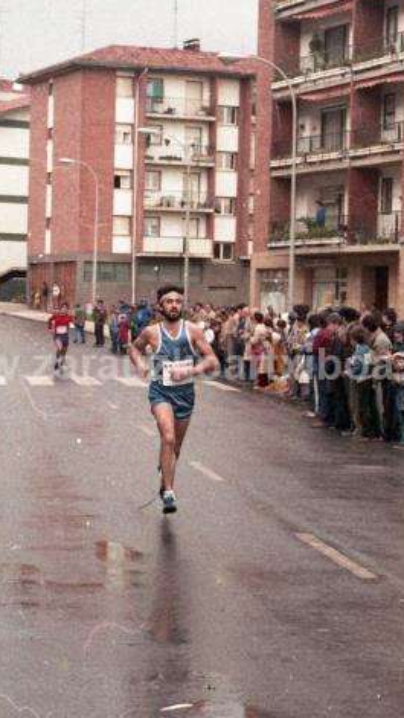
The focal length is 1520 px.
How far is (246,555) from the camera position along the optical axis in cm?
1062

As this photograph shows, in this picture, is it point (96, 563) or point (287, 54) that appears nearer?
point (96, 563)

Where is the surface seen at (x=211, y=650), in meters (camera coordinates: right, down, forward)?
(0.04, 1.43, 7.49)

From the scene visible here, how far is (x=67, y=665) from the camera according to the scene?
702cm

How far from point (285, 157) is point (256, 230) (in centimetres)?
382

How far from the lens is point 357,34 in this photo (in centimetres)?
5517

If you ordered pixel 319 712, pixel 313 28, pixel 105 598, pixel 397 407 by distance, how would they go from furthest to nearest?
1. pixel 313 28
2. pixel 397 407
3. pixel 105 598
4. pixel 319 712

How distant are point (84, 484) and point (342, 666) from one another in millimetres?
7876

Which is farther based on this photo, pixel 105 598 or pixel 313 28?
pixel 313 28

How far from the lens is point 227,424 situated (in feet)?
78.9

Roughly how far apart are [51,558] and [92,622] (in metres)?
2.20

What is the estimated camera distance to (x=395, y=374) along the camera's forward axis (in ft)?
69.9

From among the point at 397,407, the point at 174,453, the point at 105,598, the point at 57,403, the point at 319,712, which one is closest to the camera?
the point at 319,712

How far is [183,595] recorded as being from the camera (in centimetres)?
900

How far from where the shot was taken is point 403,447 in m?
21.1

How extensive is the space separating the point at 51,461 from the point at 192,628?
9.12 m

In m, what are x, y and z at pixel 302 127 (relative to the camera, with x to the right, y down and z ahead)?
(4.01, -9.23, 60.61)

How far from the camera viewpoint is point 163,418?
42.5 ft

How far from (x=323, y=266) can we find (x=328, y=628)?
51643mm

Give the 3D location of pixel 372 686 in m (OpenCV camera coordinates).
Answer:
(0.77, 1.47, 6.85)

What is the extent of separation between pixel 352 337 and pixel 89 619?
1469 centimetres

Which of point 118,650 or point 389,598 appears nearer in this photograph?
point 118,650

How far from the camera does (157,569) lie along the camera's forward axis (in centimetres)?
991
